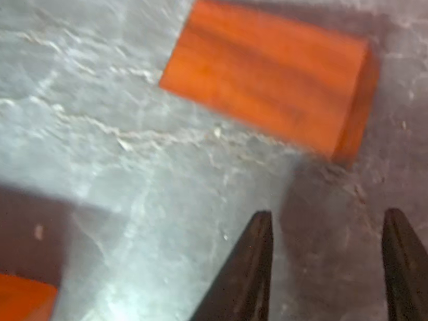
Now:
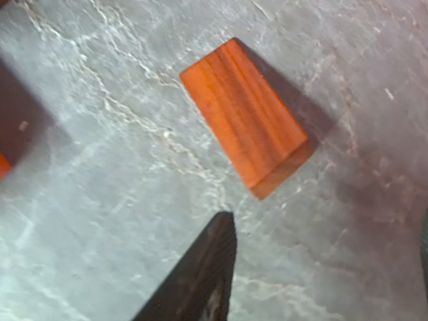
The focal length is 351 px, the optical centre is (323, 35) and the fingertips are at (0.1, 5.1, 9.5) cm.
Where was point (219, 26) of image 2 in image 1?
out of view
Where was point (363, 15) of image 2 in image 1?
out of view
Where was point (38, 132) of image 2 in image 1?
[63, 228]
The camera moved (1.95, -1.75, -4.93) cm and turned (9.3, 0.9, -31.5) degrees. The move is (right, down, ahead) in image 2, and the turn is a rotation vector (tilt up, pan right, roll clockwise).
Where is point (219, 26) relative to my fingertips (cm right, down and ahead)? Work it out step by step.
Match in image 1: out of view, so can't triangulate
Depth ≈ 16.9 cm
Right of the camera = (x − centre x) × depth / focal length = (219 − 323) × 16.9 / 351 = -5.0 cm
Down from the camera = (y − centre y) × depth / focal length = (26 − 35) × 16.9 / 351 = -0.4 cm
From the fingertips = (right, down, depth) − fingertips = (-5.0, -0.4, 16.9) − (0.1, 5.1, 9.5) = (-5.1, -5.5, 7.4) cm
Would closing now pinch that exact spot? no
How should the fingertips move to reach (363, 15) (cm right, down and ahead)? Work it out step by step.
Match in image 1: out of view, so can't triangulate
Depth ≈ 18.9 cm
Right of the camera = (x − centre x) × depth / focal length = (363 − 323) × 18.9 / 351 = 2.2 cm
Down from the camera = (y − centre y) × depth / focal length = (15 − 35) × 18.9 / 351 = -1.1 cm
From the fingertips = (right, down, depth) − fingertips = (2.2, -1.1, 18.9) − (0.1, 5.1, 9.5) = (2.1, -6.2, 9.4) cm
Would closing now pinch that exact spot? no
